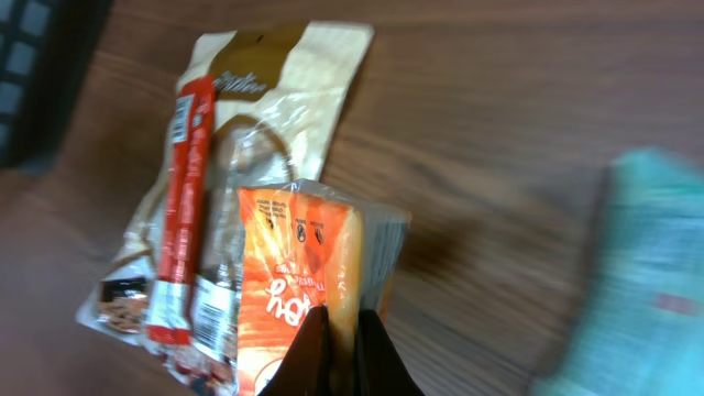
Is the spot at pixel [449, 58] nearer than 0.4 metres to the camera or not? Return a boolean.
True
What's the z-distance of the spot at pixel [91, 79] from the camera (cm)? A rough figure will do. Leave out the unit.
35
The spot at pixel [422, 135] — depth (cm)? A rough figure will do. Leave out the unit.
18
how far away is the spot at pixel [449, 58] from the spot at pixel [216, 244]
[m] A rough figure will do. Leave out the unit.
0.16
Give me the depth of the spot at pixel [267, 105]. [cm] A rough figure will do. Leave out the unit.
20
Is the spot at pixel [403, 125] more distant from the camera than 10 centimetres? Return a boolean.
True
